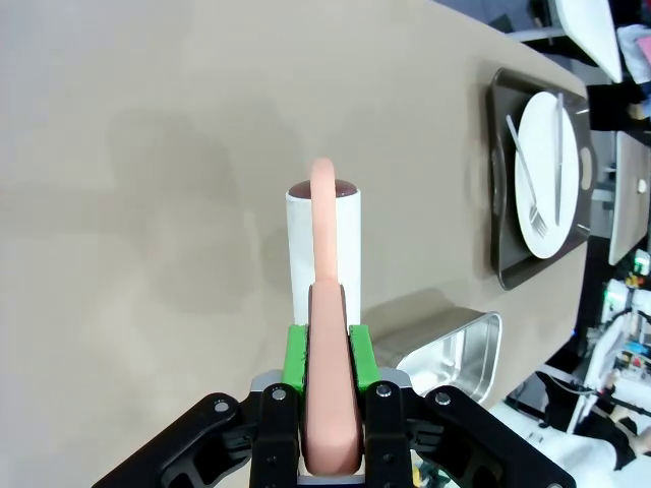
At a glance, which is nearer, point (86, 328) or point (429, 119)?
point (86, 328)

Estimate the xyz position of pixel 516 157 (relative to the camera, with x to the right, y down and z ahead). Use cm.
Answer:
(24.3, -11.8, 41.5)

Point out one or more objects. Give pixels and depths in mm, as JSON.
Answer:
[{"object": "roller", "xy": [323, 238], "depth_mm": 165}]

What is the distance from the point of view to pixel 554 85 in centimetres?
47.2

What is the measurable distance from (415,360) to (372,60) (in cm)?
32.2

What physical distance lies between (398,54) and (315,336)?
0.299 metres

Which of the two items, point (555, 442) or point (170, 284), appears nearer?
point (170, 284)

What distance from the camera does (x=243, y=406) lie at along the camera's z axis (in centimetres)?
10.4

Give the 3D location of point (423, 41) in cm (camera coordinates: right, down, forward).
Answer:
(10.3, -21.8, 33.4)

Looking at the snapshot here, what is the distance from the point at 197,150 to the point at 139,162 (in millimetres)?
42

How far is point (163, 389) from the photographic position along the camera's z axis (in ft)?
0.824

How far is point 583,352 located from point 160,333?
2.641 meters

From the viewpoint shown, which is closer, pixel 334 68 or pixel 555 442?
pixel 334 68

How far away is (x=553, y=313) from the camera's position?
0.633 metres

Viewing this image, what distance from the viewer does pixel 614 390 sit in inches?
69.01

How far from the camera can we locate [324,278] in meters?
0.167

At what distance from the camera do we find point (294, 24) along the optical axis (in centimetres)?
25.9

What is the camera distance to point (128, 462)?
0.073 meters
